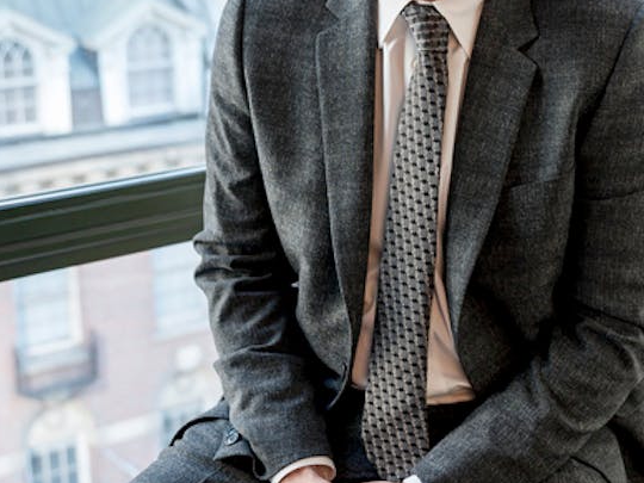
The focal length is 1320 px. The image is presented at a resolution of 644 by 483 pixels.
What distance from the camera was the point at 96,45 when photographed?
7.24ft

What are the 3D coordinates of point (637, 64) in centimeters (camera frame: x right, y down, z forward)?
(37, -21, 151)

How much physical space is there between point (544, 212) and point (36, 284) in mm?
982

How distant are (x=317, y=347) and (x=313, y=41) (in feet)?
1.26

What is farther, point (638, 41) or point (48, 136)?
point (48, 136)

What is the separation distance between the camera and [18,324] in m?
2.19

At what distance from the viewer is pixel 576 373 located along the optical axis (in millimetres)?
1526

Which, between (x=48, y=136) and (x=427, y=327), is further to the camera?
(x=48, y=136)

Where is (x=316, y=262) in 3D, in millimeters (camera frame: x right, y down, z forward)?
(-6, 26, 1626)

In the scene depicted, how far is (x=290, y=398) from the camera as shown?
1.63 metres

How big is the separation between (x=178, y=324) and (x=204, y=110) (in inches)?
15.4

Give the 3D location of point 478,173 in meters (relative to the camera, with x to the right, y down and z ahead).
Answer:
(0.18, -0.08, 1.53)

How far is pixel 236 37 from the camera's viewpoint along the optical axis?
5.43 ft

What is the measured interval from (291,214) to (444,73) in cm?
26

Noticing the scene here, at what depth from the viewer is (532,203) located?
5.01 ft

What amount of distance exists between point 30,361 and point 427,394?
33.9 inches

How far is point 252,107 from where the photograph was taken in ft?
5.38

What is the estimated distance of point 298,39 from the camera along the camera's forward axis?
1.64 meters

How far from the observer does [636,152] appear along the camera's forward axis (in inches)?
59.6

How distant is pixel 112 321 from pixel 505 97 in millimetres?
1019
